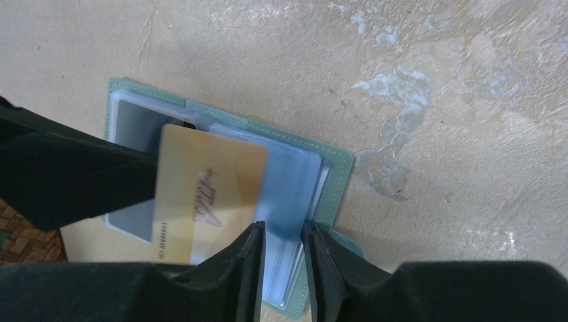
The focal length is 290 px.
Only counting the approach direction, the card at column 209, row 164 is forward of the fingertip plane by 1.1 in.
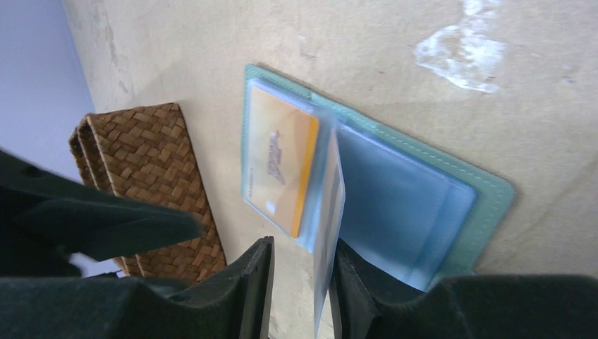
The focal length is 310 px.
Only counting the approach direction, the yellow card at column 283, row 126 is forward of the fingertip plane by 2.4 in.
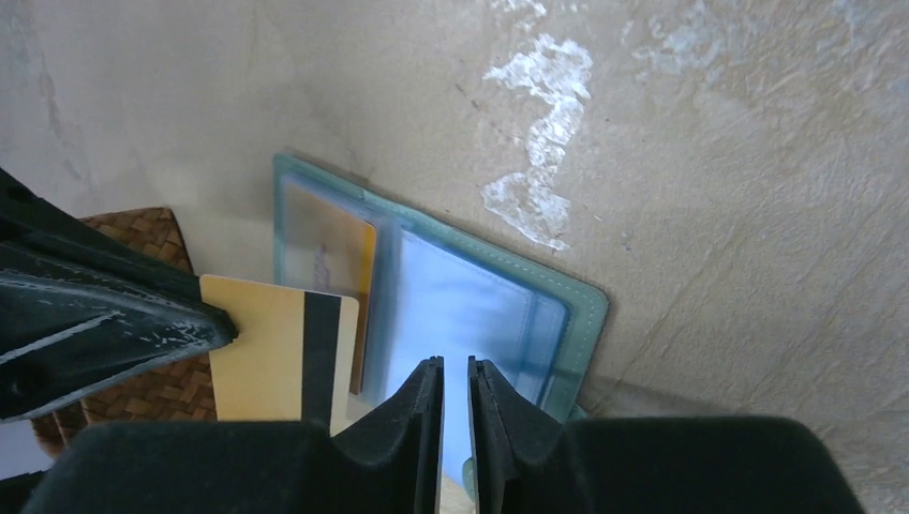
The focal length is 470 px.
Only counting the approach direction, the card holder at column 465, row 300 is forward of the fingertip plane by 1.1 in.
